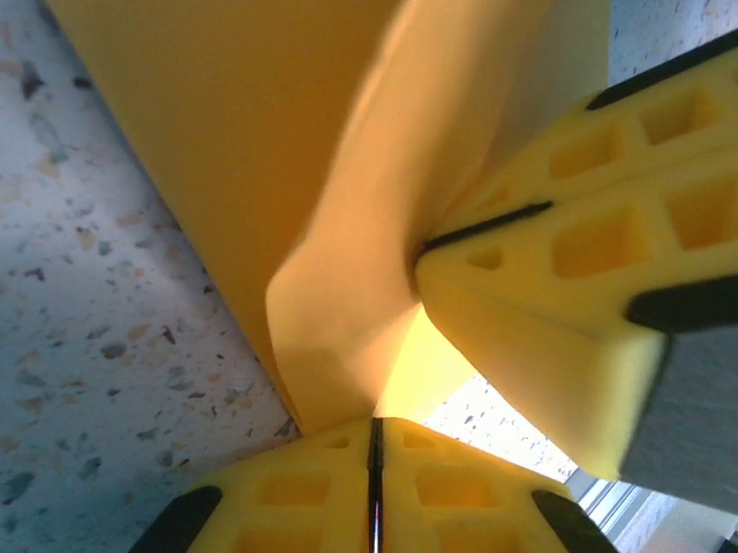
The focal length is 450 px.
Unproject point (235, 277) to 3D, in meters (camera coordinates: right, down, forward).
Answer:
(-0.019, 0.000, 0.063)

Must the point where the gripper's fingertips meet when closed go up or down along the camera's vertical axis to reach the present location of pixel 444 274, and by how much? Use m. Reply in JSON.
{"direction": "up", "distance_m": 0.034}

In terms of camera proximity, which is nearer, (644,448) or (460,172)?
(644,448)

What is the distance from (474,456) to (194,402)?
0.145ft

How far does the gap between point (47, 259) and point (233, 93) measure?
0.094 ft

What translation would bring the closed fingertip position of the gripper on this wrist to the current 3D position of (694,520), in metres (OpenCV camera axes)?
(0.282, 0.179, 0.294)

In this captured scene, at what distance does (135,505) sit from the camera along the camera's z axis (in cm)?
6.7

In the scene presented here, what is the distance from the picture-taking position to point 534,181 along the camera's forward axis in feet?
0.225

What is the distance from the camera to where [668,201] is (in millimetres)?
52

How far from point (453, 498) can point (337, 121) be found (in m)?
0.060

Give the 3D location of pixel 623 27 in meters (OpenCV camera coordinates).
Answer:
(0.057, -0.055, 0.099)

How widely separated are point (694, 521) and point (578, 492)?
0.315 meters

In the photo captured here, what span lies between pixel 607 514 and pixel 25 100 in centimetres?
26.2

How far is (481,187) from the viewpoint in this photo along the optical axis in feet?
0.251

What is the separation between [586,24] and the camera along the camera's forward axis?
0.297 feet

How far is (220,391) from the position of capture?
0.069m

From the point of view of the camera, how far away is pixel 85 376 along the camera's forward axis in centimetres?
5.7

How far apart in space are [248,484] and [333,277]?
3.3 cm

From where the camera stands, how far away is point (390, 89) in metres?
0.066

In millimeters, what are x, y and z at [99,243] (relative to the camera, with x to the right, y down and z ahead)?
(-32, -4, 53)

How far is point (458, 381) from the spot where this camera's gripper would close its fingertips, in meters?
0.025

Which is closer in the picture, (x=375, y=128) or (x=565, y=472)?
(x=375, y=128)

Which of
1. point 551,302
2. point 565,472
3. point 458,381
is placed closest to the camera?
point 551,302

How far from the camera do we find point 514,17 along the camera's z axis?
0.076m

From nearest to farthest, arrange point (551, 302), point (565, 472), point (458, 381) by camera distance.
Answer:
1. point (551, 302)
2. point (458, 381)
3. point (565, 472)

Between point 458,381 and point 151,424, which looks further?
point 458,381

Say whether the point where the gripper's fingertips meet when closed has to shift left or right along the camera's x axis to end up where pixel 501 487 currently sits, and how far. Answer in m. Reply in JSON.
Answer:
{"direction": "right", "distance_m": 0.017}
